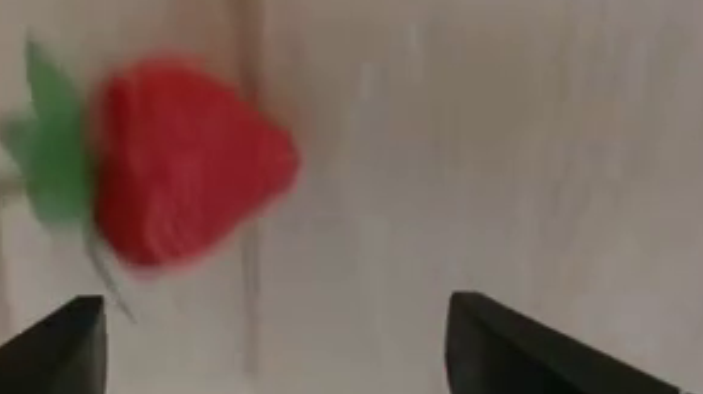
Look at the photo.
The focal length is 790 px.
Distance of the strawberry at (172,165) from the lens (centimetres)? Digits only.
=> 11
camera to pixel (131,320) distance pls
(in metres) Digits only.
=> 0.14
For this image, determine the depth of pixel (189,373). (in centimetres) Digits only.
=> 15
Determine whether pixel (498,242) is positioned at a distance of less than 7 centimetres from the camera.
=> nope
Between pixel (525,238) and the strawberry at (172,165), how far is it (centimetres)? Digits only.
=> 6
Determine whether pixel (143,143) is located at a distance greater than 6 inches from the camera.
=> nope
